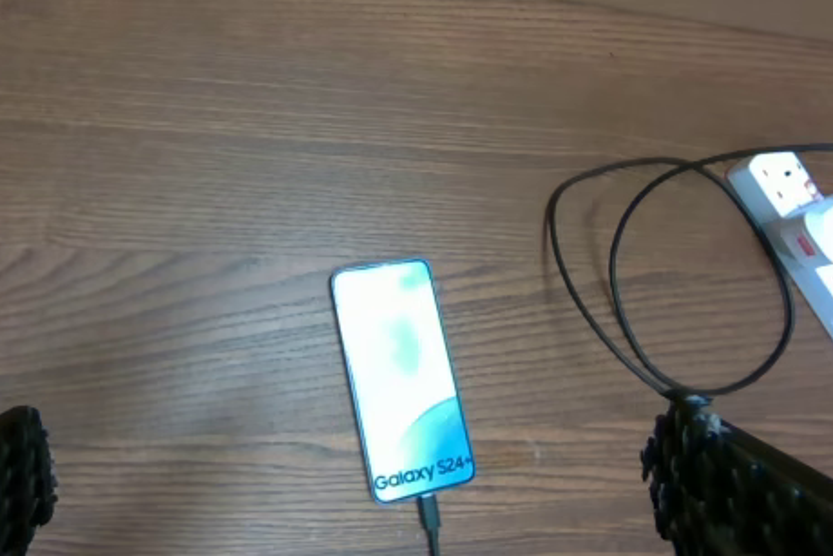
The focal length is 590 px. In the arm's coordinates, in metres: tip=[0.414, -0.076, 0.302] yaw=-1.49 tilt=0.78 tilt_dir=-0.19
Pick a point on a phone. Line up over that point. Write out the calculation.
Phone: pixel (410, 417)
Spot straight below the gripper: (209, 415)
Error right in the image: about 0.133 m
Error up in the image: about -0.001 m
Image right, in the arm's axes = (cos(yaw), sin(yaw)) = (cos(-1.49), sin(-1.49)) = (0.081, -0.997)
Image up, in the arm's axes = (-sin(yaw), cos(yaw)) = (0.997, 0.081)
Move = error right * image right + error up * image up = 0.133 * (0.081, -0.997) + (-0.001) * (0.997, 0.081) = (0.010, -0.133) m
Target = tip + move = (0.414, -0.076) + (0.010, -0.133) = (0.424, -0.209) m
Distance to move = sqrt(0.010^2 + (-0.133)^2) = 0.133 m
Lined up already (within 0.02 m)? 0.133 >= 0.02, so no
